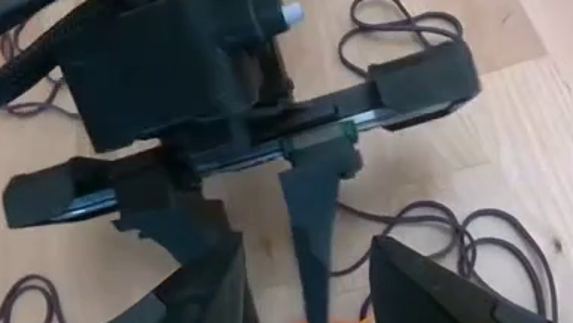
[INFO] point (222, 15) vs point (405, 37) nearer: point (222, 15)
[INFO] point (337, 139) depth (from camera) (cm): 16.7
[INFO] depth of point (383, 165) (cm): 24.0
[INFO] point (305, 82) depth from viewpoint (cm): 26.5
